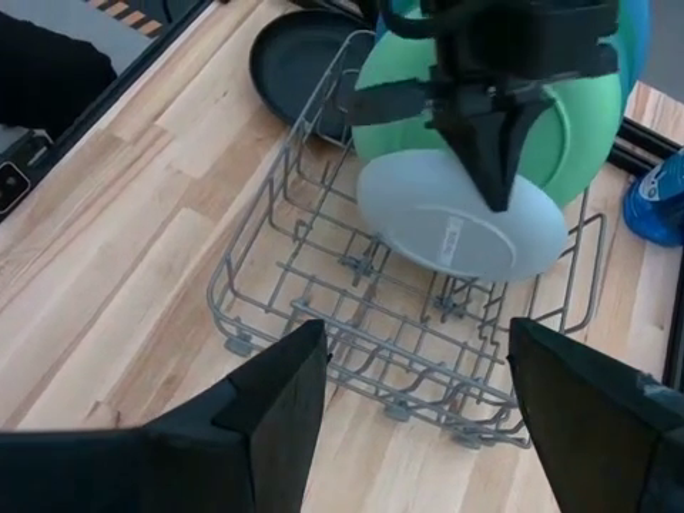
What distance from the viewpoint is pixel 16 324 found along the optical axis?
1.484 feet

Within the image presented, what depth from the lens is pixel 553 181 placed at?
40.7 centimetres

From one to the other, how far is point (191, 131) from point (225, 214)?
0.117 m

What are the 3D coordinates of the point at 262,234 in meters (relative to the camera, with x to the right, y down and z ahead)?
(-0.087, -0.024, 0.518)

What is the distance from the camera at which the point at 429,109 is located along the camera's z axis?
30.2 centimetres

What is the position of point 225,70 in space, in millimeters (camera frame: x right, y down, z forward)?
(-147, -237, 597)

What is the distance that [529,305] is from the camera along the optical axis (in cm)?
52.7

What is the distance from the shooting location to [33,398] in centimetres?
43.1

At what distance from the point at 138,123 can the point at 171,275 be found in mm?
196

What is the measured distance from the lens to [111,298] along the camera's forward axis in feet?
1.548

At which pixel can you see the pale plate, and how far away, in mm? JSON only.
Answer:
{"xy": [456, 234], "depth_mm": 368}

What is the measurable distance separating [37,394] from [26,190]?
20.8 centimetres

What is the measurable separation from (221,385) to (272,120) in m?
0.541

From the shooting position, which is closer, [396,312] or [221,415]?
[221,415]

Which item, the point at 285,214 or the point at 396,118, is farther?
the point at 285,214

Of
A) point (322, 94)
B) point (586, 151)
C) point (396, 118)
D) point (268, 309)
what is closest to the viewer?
point (396, 118)

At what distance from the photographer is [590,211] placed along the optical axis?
0.594m

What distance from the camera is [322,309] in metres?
0.494
